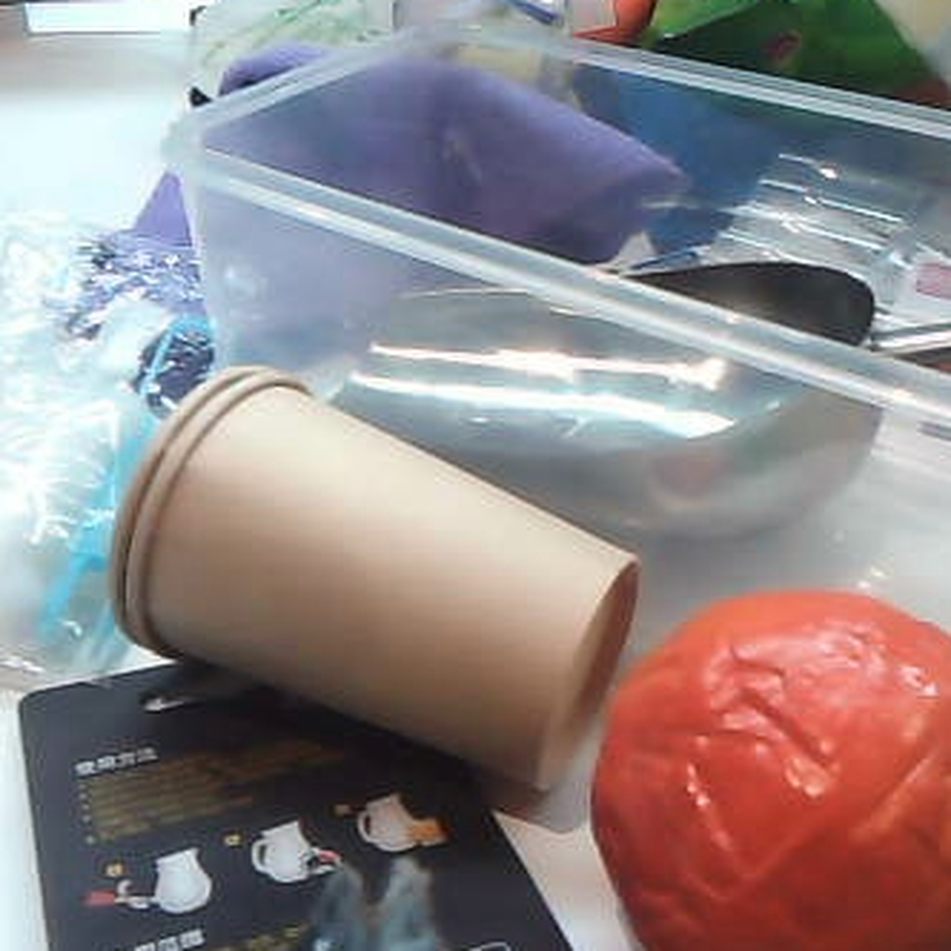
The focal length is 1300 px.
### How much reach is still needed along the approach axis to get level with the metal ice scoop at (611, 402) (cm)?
18.4

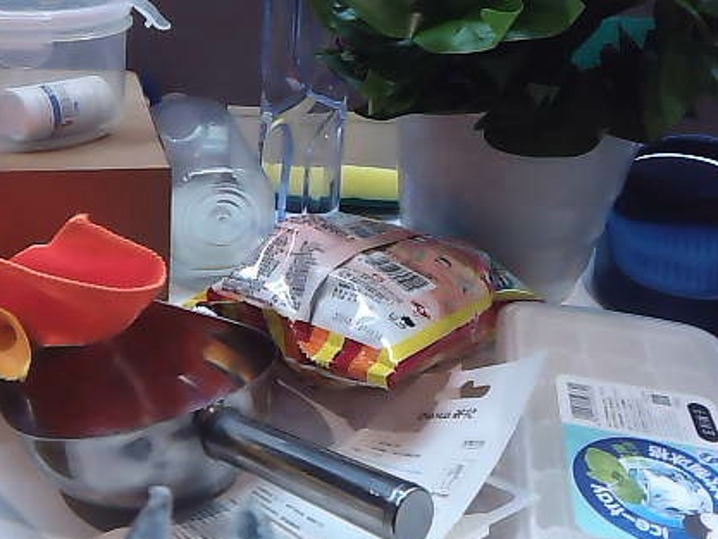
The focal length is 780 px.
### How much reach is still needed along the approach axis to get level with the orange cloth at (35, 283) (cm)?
23.9

